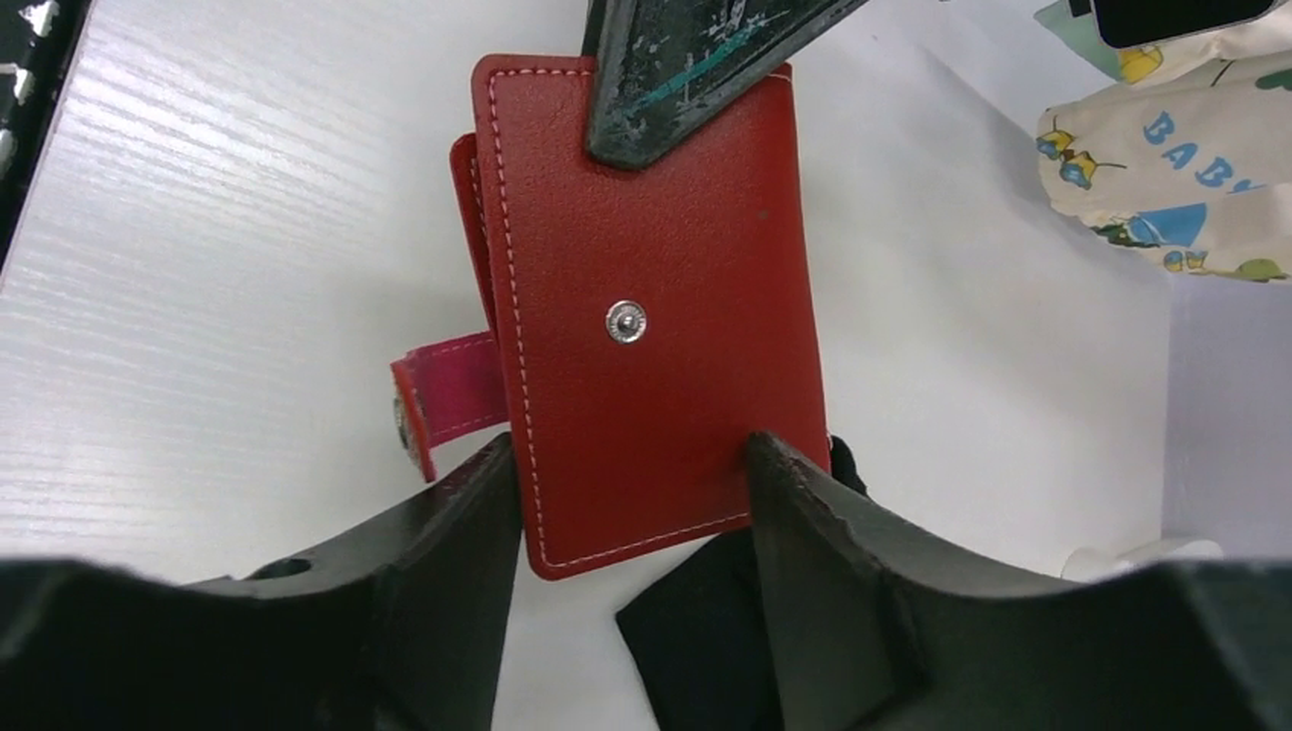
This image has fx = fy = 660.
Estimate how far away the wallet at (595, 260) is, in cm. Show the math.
Actual size ≈ 10.0 cm
Edge pixels: (574, 58), (626, 558)
Apparent size = √((626 - 574)² + (558 - 58)²) = 503 px
Depth = focal length × actual size / apparent size = 660 × 10.0 / 503 = 13.1 cm
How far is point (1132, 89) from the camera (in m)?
0.311
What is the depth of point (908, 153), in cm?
34.7
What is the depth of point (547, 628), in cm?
21.9
